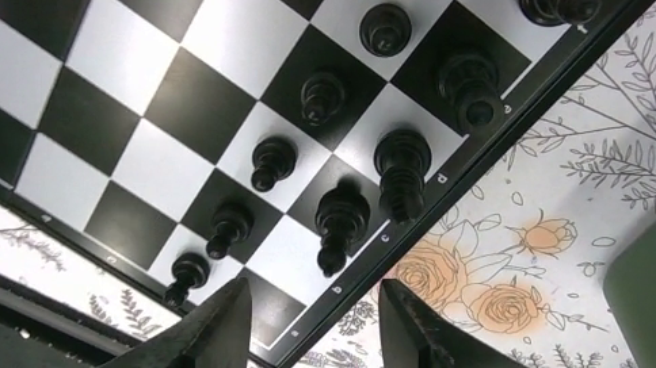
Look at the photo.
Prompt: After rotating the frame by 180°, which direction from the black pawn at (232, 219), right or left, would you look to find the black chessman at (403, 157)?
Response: left

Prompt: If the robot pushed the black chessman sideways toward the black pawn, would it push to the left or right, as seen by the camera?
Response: left

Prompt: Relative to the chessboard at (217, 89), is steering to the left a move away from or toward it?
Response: toward

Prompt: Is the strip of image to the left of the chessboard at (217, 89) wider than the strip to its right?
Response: no

